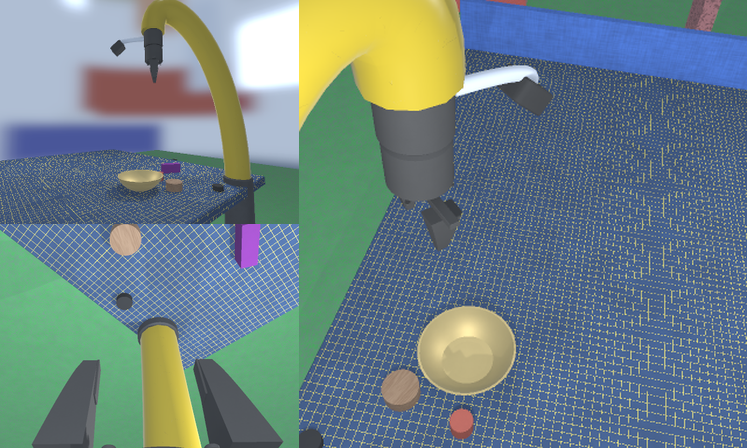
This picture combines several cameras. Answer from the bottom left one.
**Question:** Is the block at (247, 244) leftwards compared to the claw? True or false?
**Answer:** False.

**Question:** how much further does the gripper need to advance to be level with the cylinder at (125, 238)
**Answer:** 31.3 cm.

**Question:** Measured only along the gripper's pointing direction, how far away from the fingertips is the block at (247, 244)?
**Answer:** 30.1 cm.

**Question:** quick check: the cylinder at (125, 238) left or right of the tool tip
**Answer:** Left.

